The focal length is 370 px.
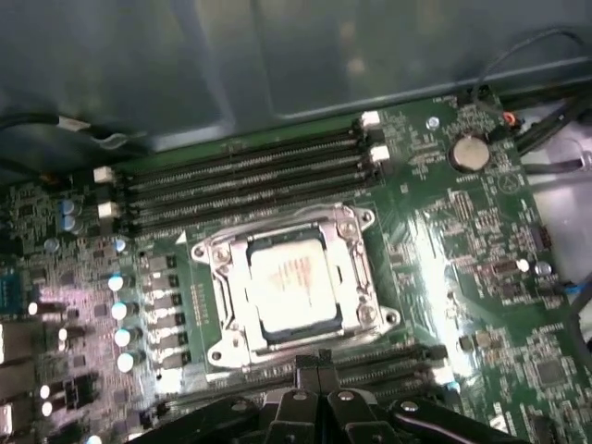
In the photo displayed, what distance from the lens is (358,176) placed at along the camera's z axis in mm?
208

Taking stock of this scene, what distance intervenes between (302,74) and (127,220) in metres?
0.119

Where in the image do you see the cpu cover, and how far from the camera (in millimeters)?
(343,268), 193 millimeters

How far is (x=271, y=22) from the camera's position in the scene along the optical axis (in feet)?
0.445

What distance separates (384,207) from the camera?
0.676 ft

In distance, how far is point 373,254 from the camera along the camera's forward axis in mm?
201

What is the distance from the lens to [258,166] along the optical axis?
0.686ft

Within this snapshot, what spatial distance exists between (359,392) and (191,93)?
0.473 ft

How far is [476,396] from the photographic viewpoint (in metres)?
0.187

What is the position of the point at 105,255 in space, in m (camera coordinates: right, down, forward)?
(-0.104, 0.016, 0.201)

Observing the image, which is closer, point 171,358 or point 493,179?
point 171,358

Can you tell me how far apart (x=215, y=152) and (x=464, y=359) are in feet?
0.579

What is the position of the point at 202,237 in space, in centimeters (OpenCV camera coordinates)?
(-5.1, 0.6, 20.4)

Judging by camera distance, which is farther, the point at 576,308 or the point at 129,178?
the point at 129,178

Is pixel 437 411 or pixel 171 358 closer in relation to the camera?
pixel 437 411

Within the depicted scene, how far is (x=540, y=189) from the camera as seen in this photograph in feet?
0.730

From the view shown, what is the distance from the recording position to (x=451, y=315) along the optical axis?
0.638 ft

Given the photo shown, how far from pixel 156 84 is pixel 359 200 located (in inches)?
4.63
